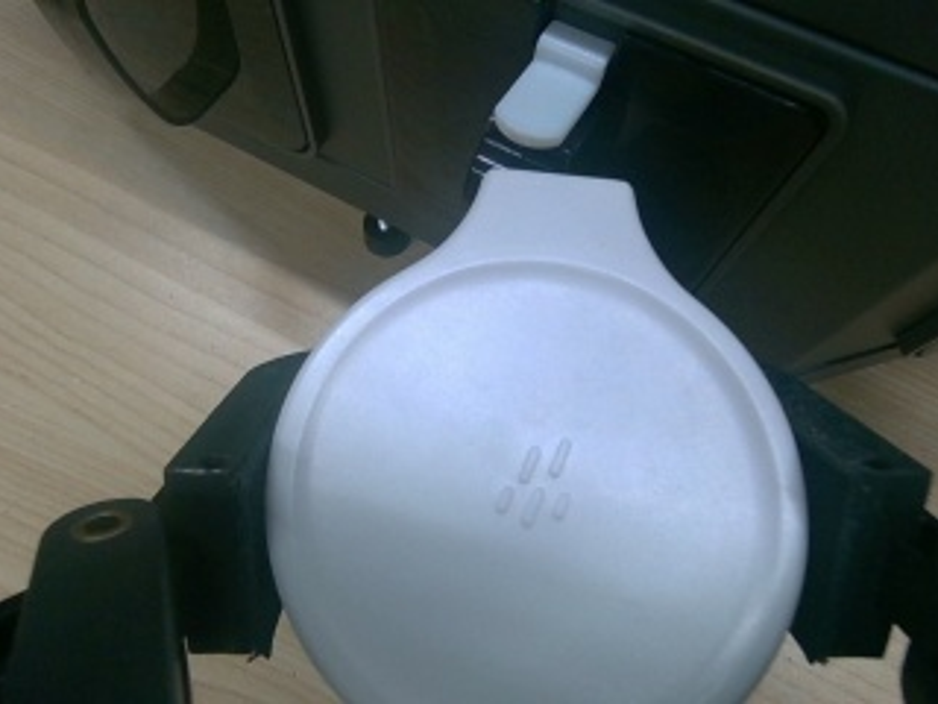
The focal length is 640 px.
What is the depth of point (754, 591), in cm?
6.8
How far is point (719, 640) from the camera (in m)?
0.067
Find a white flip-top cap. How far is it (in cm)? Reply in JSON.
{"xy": [537, 485], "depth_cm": 7.3}
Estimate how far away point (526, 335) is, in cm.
8.0
